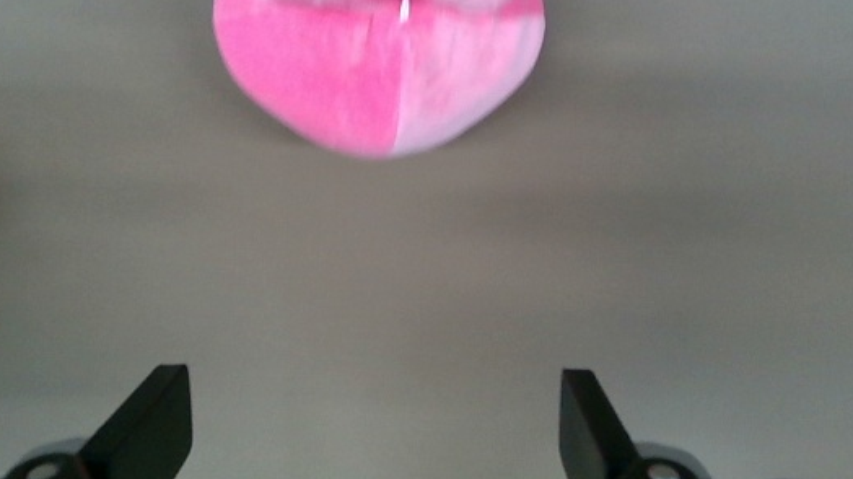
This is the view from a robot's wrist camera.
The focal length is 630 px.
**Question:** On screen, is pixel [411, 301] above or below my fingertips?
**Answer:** above

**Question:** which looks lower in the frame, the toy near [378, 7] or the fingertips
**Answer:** the fingertips

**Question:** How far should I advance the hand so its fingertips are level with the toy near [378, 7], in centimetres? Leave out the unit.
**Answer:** 13.6

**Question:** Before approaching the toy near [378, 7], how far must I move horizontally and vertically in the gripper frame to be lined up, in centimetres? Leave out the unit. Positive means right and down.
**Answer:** [-0.9, -11.2]

